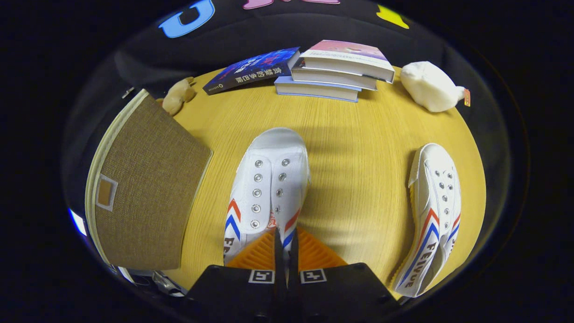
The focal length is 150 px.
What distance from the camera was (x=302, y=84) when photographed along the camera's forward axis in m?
0.259

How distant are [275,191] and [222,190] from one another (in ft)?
0.364

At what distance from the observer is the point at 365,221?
6.06 inches

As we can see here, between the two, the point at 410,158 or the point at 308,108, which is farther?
the point at 308,108

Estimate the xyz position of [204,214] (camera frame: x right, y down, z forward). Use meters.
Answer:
(-0.128, 0.092, 0.198)

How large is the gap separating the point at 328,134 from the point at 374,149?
0.077 m

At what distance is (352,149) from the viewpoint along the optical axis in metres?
0.212

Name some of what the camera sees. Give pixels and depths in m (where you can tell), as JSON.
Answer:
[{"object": "brown woven storage box", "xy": [148, 186]}, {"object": "white canvas shoe", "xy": [269, 181]}, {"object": "small tan toy", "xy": [179, 95], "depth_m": 0.385}, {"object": "dark blue book", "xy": [253, 69], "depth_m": 0.278}, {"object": "wooden table", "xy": [358, 153], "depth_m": 0.207}, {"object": "white plush toy", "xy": [429, 86]}]

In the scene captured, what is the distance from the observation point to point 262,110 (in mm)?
292

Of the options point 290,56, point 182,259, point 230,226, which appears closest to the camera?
point 230,226

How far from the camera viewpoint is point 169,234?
0.492 feet

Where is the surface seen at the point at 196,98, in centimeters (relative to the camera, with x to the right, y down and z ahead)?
(-30.1, -24.6, 40.5)

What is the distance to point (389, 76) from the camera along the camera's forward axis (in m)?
0.174

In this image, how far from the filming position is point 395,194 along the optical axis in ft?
0.532

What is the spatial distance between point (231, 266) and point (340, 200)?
14.8 centimetres

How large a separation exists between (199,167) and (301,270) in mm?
230

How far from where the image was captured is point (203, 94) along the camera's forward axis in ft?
1.320

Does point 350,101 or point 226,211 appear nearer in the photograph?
point 226,211
